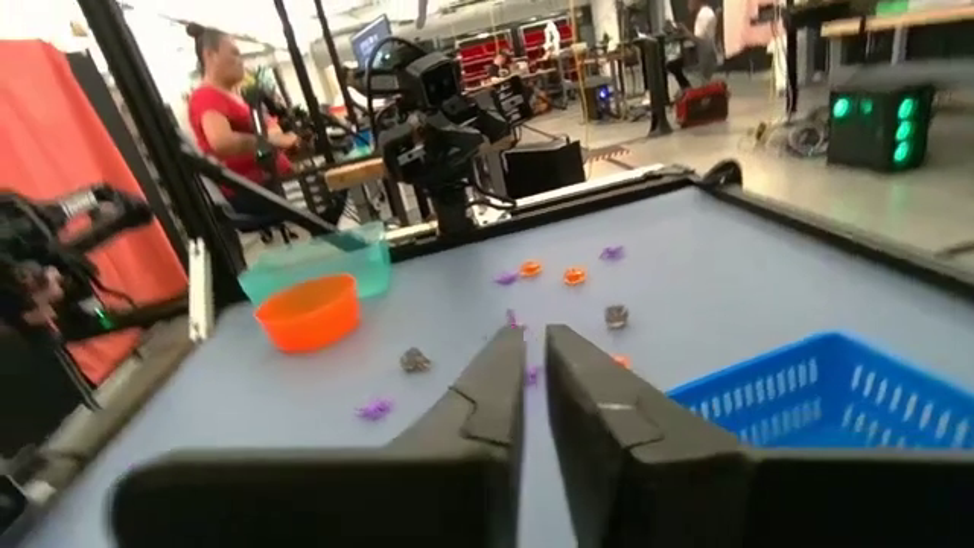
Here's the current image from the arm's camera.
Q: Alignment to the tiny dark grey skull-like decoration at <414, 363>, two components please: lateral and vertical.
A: 7.3 cm left and 17.6 cm down in the gripper's own frame.
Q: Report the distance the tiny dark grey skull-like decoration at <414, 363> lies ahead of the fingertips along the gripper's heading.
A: 29.1 cm forward.
